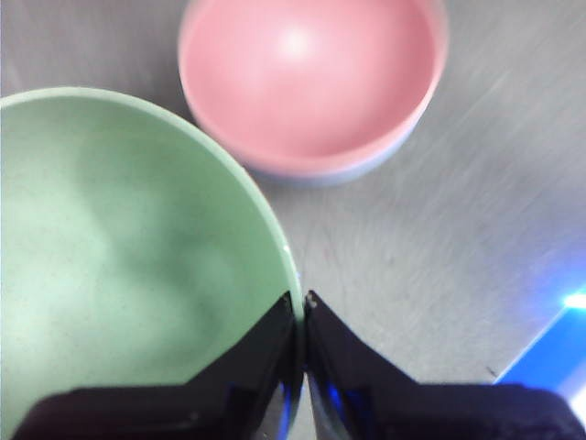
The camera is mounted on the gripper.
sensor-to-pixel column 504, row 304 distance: 30.1 cm.
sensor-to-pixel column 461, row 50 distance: 32.5 cm.
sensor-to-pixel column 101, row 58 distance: 35.9 cm.
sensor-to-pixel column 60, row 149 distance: 13.9 cm.
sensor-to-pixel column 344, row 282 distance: 31.5 cm.
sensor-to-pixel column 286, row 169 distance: 24.2 cm.
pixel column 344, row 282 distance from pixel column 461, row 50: 20.2 cm.
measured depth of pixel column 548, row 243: 30.2 cm.
